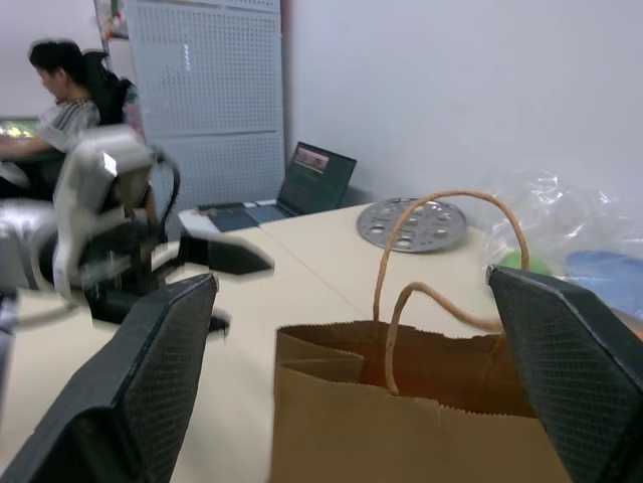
How far away does the surface at 628,246 sit from the point where this was shot? Use mm. No need to be exact.
Answer:
582 mm
Camera-to-surface at 622,400 range? Use mm. No need to be exact.
Answer:
60 mm
Compare the surface at 590,407 with the surface at 637,223: which one is closer to the camera?
Answer:
the surface at 590,407
In three-dimensional space, how far apart are the surface at 622,400 and the surface at 590,407? Use mm. No need to be exact.
Answer:
7 mm
Length of the straight line joining the surface at 628,246 and the surface at 370,238? Use mm. No need to be exact.
Answer:
397 mm
